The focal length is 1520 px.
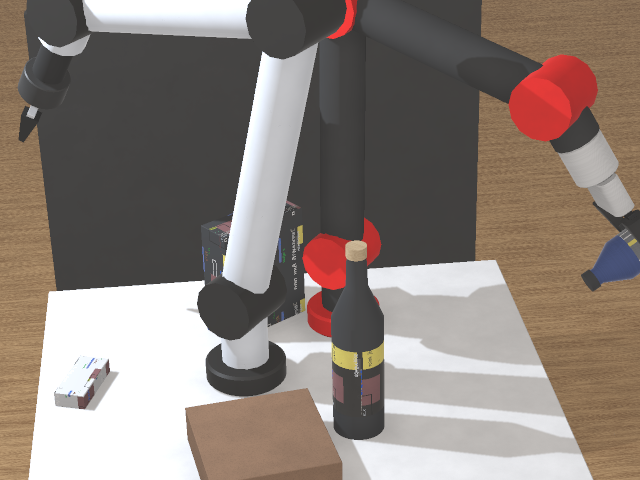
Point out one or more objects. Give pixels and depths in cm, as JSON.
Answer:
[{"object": "bottle", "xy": [615, 261], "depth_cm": 216.6}]

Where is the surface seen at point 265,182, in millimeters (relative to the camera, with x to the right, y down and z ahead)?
(-77, -82, 2163)

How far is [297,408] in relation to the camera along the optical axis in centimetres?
220.4

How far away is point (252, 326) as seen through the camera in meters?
2.29

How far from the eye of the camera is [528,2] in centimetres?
599.0

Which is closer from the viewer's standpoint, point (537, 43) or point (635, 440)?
point (635, 440)

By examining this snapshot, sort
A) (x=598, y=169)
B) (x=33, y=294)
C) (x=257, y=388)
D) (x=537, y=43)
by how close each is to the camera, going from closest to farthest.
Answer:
(x=598, y=169) → (x=257, y=388) → (x=33, y=294) → (x=537, y=43)

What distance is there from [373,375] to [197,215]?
78.5cm

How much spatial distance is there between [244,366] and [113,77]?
0.67m

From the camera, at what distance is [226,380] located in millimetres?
2327

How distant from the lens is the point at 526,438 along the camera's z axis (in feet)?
7.29

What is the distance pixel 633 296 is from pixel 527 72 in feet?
6.32

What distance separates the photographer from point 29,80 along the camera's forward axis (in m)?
2.32

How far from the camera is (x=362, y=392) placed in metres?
2.19

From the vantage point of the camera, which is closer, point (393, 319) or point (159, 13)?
point (159, 13)

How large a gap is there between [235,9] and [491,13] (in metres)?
3.94

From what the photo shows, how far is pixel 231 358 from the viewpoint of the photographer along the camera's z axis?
2340mm

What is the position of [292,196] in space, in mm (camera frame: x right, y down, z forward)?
(-52, -82, 2868)
